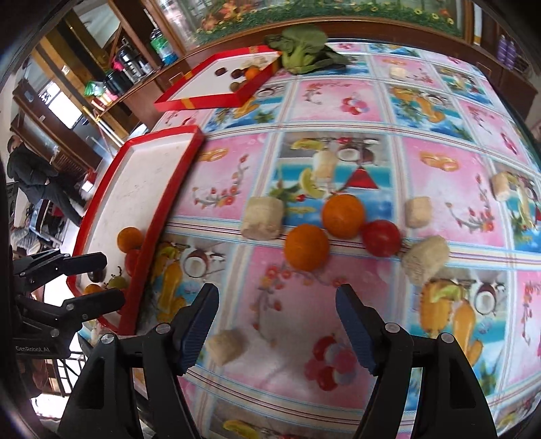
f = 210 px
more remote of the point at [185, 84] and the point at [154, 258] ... the point at [185, 84]
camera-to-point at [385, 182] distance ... 18.0cm
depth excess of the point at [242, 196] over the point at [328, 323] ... 7.1cm
